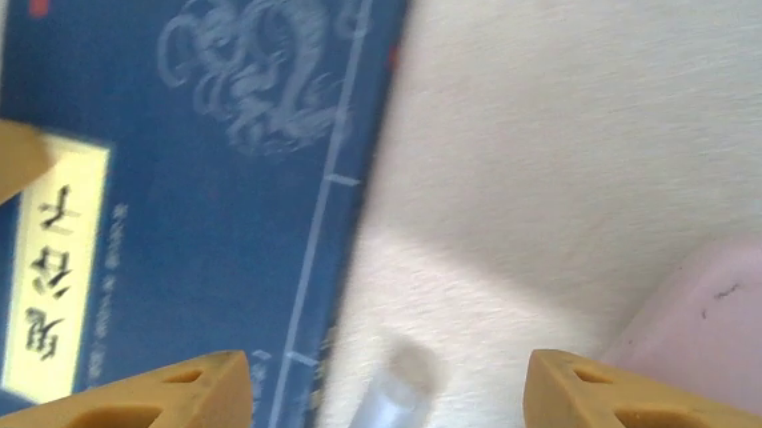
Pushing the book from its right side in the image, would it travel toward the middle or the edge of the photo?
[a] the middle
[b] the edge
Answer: [b]
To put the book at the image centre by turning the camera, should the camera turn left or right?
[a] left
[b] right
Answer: [a]
